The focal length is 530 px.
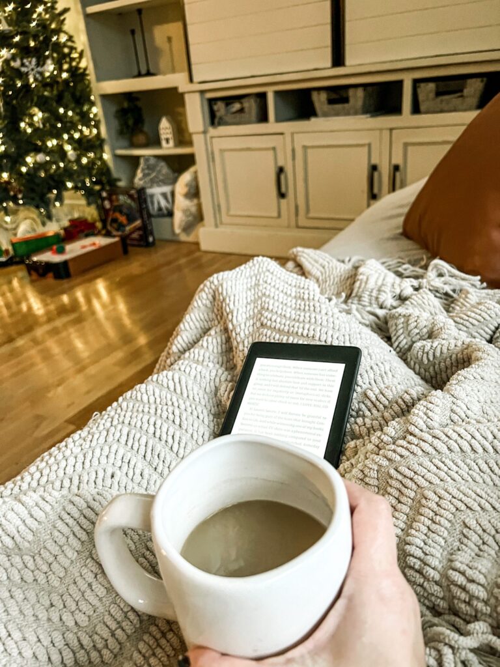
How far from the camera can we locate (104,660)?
445 mm

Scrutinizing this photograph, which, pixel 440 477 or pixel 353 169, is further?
pixel 353 169

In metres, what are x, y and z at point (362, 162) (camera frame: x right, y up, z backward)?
(0.48, 0.73, -2.24)

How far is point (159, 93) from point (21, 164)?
0.98m

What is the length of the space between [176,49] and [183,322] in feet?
8.47

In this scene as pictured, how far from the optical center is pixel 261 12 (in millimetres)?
2229

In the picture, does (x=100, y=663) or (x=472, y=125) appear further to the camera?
(x=472, y=125)

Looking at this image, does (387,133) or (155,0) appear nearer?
(387,133)

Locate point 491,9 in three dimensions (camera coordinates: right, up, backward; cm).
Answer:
(83, 112, -182)

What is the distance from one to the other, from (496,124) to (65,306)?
1.70 m

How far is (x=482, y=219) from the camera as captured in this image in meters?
1.00

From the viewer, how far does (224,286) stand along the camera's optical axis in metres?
0.88

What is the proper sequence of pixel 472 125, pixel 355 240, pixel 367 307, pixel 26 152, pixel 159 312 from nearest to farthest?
pixel 367 307, pixel 472 125, pixel 355 240, pixel 159 312, pixel 26 152

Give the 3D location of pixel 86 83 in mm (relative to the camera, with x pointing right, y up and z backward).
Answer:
(-880, 1341, -2840)

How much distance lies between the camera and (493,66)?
189 cm

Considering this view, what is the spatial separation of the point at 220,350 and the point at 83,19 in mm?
2707

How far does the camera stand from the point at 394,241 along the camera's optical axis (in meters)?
1.25

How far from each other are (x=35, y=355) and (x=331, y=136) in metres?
1.51

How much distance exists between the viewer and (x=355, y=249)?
125cm

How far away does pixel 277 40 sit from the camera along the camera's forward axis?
2.23 m

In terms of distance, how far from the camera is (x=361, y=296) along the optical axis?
0.93 meters

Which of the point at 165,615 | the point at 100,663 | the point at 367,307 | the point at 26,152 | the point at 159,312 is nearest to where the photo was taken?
the point at 165,615

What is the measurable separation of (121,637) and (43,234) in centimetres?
262
